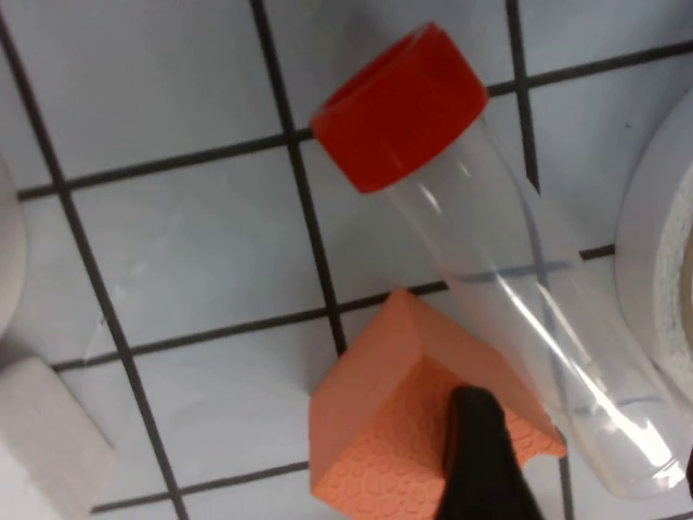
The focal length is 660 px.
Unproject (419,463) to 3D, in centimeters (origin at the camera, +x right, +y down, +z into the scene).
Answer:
(1.2, 3.4, 11.5)

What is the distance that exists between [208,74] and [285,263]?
0.146 feet

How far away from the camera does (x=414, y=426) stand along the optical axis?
11.4cm

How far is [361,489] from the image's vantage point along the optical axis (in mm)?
116

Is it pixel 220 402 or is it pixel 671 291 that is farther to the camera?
pixel 220 402

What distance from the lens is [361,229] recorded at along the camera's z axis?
15.1cm

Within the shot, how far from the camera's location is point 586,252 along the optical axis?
0.153 metres

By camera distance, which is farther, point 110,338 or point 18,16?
point 110,338

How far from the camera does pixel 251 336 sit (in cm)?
15.6

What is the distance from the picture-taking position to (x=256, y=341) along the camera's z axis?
0.157 m

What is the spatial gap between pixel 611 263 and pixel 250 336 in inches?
3.39

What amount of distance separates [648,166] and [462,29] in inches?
1.98

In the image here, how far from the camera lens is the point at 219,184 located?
0.478 ft

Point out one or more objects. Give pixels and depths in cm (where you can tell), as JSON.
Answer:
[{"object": "tape ring", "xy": [670, 250]}, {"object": "red cap", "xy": [401, 109]}, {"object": "orange cube", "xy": [389, 444], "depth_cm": 11.4}]

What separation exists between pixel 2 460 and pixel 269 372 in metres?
0.058

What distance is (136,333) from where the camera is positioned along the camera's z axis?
153 millimetres

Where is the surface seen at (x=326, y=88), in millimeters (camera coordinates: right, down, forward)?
(-5, -38, 140)

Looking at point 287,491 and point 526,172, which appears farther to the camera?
point 287,491
